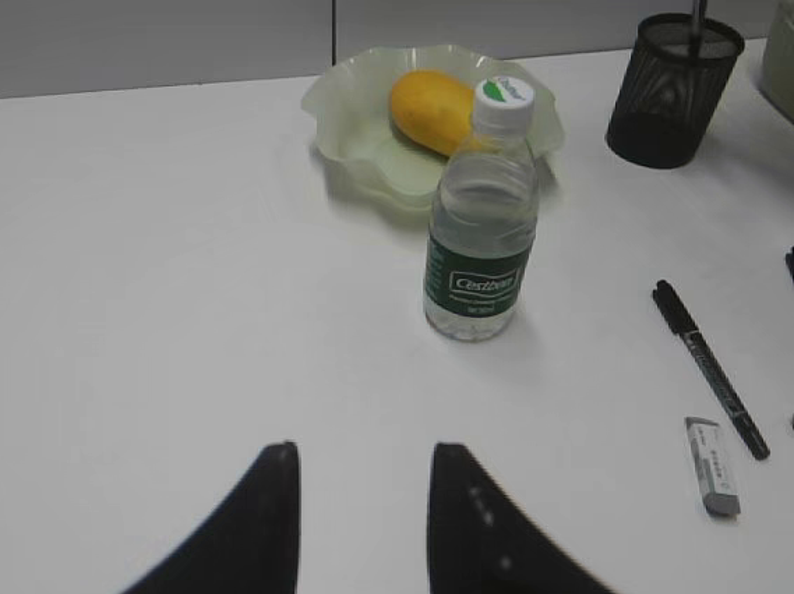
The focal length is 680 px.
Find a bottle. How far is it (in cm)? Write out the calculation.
Pixel: (482, 229)
Edge pixels: (434, 202), (536, 215)
Size in the image = √((536 - 434)² + (215 - 202)²) = 103 px
Actual size ≈ 5.8 cm
Distance = focal length × actual size / size in the image = 680 × 5.8 / 103 = 38.3 cm
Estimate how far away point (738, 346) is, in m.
0.45
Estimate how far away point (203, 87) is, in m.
0.67
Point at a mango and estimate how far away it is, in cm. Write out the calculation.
Pixel: (429, 101)
Edge pixels: (416, 141), (446, 75)
Size in the image = √((446 - 416)² + (141 - 75)²) = 72 px
Actual size ≈ 6.0 cm
Distance = focal length × actual size / size in the image = 680 × 6.0 / 72 = 56.7 cm
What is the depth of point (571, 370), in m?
0.44
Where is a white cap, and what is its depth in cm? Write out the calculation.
Pixel: (504, 98)
Edge pixels: (473, 102), (531, 108)
Size in the image = √((531 - 473)² + (108 - 102)²) = 58 px
Actual size ≈ 2.9 cm
Distance = focal length × actual size / size in the image = 680 × 2.9 / 58 = 34.0 cm
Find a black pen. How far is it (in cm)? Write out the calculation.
Pixel: (677, 317)
Edge pixels: (657, 285), (765, 456)
Size in the image = √((765 - 657)² + (456 - 285)²) = 202 px
Actual size ≈ 13.3 cm
Distance = focal length × actual size / size in the image = 680 × 13.3 / 202 = 44.8 cm
